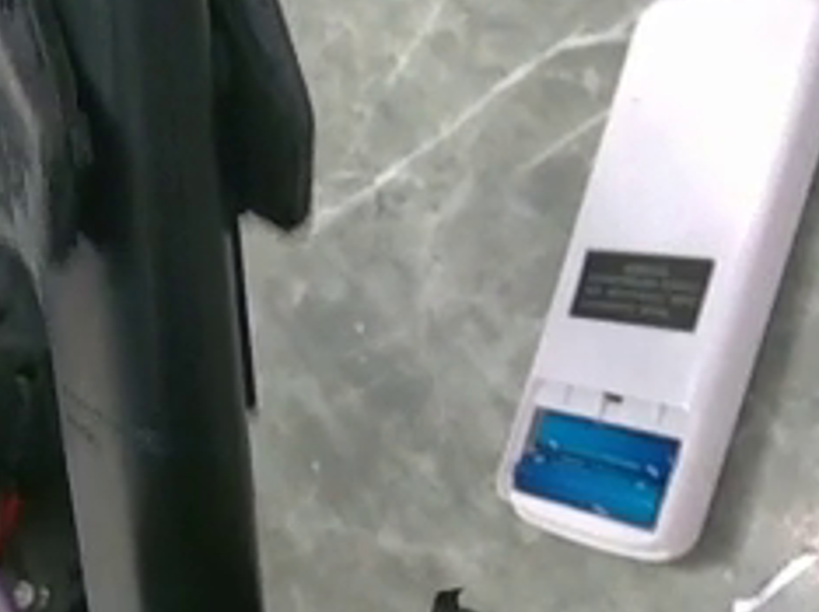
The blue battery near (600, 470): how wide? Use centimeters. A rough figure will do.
2

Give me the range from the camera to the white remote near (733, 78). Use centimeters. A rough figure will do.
31

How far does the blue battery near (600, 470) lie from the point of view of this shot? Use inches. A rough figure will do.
13

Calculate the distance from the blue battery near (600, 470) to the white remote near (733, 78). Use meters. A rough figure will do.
0.09

